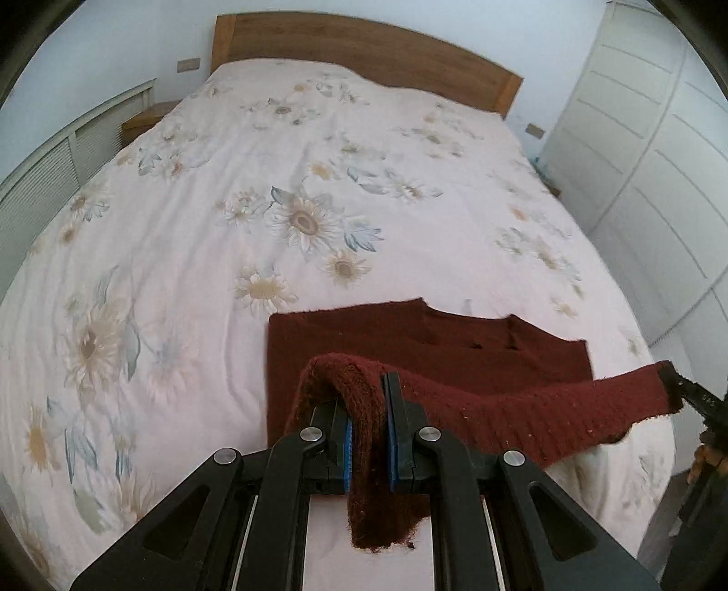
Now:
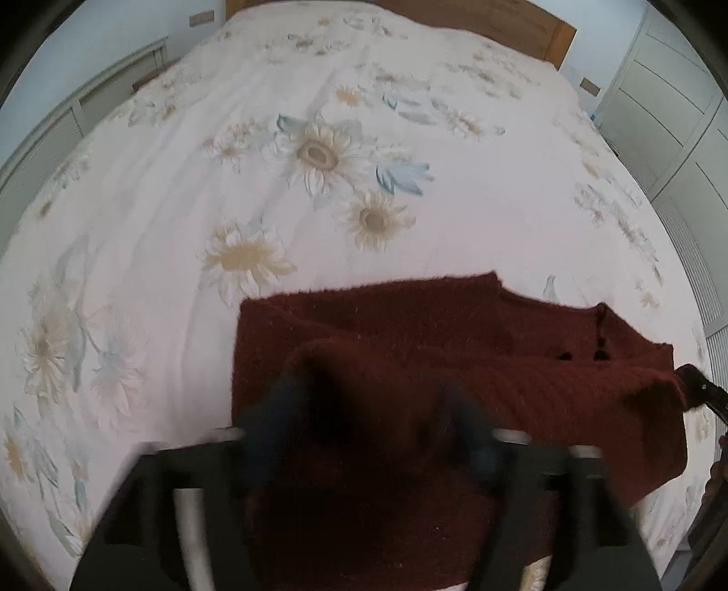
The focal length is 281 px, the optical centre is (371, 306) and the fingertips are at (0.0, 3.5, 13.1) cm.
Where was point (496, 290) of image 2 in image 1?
[423, 309]
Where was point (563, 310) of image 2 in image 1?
[477, 320]
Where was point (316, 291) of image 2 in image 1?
[313, 311]
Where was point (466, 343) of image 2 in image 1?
[402, 341]
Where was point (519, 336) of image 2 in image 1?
[442, 336]
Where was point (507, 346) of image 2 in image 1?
[432, 341]
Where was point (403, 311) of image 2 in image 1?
[364, 323]
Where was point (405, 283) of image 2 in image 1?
[365, 306]
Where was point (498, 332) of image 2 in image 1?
[426, 334]
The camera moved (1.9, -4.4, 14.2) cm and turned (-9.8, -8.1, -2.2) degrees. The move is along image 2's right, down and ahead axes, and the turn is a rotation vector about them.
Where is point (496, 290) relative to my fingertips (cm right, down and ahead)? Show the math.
Same point in image 1: (423, 309)
Lens distortion: too large to triangulate
Estimated depth ≈ 22.1 cm
Right of the camera ≈ 10.7 cm
Down from the camera ≈ -1.4 cm
From the fingertips = (right, down, depth) - fingertips = (10.7, -1.4, 22.1) - (0.0, 3.5, 13.1) = (10.7, -4.9, 9.0) cm
Is that point where the fingertips would close? no
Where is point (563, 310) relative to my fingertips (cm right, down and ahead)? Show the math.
Same point in image 1: (477, 320)
Lens distortion: too large to triangulate
Estimated depth ≈ 23.5 cm
Right of the camera ≈ 19.4 cm
Down from the camera ≈ 0.3 cm
From the fingertips = (right, down, depth) - fingertips = (19.4, 0.3, 23.5) - (0.0, 3.5, 13.1) = (19.4, -3.2, 10.4) cm
Is that point where the fingertips would close? no
